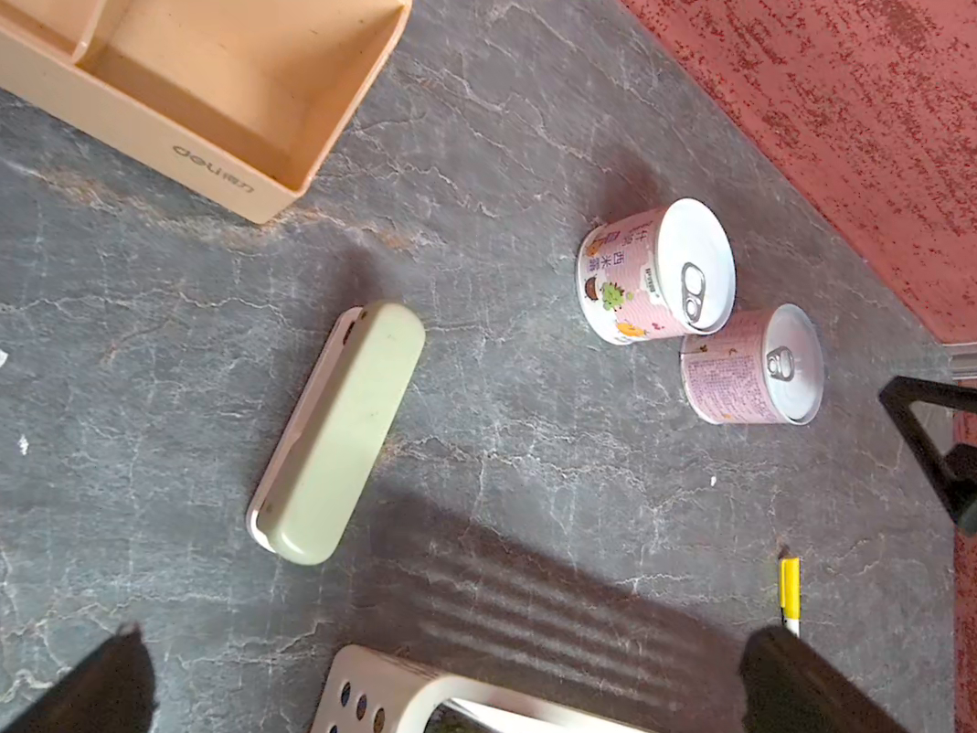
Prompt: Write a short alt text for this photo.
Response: Two pink-labelled cans, a pale green case and some plastic containers on a grey marbled surface.

Prompt: Would you mind estimating how wide the pink-label pull-tab can at pixel (729, 377) is?
Response: 0.096 m

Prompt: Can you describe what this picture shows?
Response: Seen from above, a grey veined surface holds a long pale green case, two pull-tab cans, a peach-coloured open container, a white basket with holes and a yellow-capped pen-like item, with a reddish area along the right side.

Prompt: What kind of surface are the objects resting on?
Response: A dark grey, marble-patterned surface

